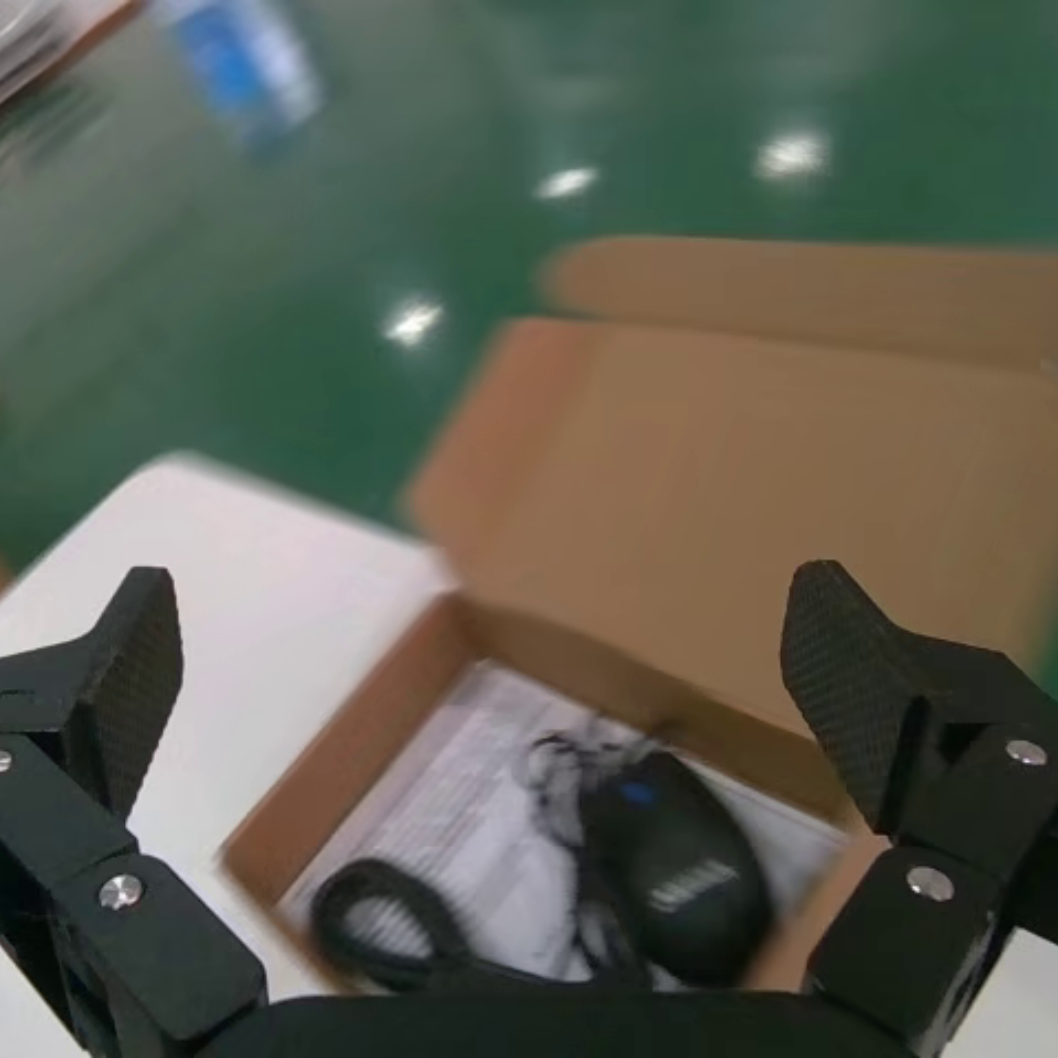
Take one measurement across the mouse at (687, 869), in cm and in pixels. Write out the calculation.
True size ≈ 5.7 cm
Endpoints: (618, 908), (745, 838)
Size in the image = √((745 − 618)² + (908 − 838)²) = 145 px
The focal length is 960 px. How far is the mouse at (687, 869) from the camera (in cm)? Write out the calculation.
Distance from the camera = focal length × true size / size in the image = 960 × 5.7 / 145 = 37.7 cm
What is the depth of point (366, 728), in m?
0.498
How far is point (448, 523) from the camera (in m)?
0.502
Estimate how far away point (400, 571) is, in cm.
59.5
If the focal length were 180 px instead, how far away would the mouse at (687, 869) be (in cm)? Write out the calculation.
Distance from the camera = focal length × true size / size in the image = 180 × 5.7 / 145 = 7.1 cm
